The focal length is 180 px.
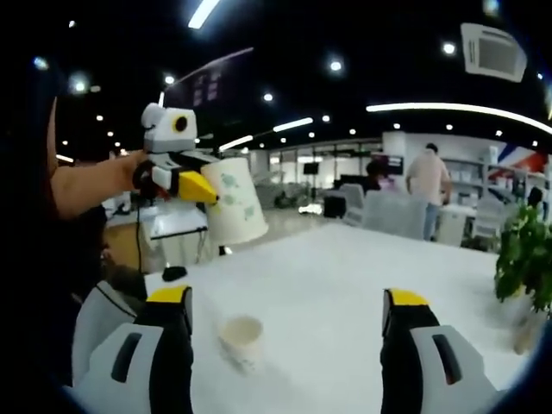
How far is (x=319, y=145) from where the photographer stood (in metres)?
5.619

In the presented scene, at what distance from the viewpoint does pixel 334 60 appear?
1600mm

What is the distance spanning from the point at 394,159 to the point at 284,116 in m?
3.150

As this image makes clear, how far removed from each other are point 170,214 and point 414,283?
3.743 feet

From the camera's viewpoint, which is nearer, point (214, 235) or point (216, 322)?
point (214, 235)

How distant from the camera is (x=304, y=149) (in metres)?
5.691

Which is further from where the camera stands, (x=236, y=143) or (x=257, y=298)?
(x=236, y=143)

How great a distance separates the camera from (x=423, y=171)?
175.2 centimetres

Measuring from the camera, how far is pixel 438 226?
1.919 m

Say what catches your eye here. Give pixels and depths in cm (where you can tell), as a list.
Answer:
- white table [344, 285]: 51.6 cm
- plant [524, 259]

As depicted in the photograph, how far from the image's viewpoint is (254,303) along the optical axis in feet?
1.454

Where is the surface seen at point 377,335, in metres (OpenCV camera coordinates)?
(0.204, 0.279, 0.295)

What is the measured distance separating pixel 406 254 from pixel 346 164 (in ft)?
17.305

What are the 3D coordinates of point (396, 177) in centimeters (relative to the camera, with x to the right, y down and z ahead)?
(187.2, -55.1, 263.4)

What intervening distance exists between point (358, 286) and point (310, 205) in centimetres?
521.0

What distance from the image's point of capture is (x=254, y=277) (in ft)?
1.907

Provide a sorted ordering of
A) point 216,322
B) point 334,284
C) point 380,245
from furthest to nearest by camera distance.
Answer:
point 380,245, point 334,284, point 216,322

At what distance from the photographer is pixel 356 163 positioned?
17.609 feet
